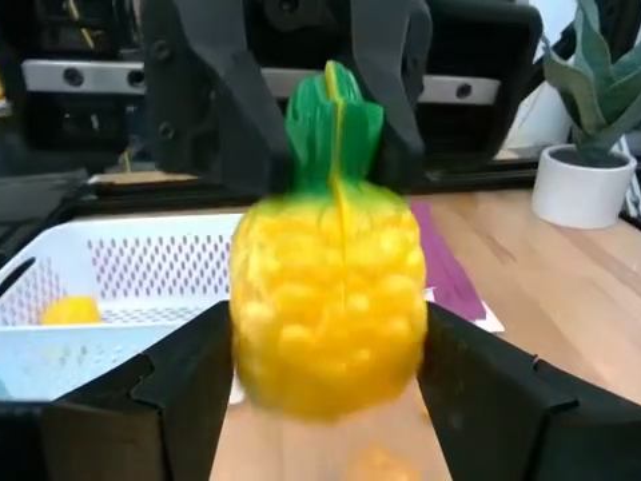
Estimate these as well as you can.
To fit around the yellow toy pineapple at (326, 262), the fingers should spread four centimetres.
At its longest, the yellow toy pineapple at (326, 262) measures roughly seven centimetres.
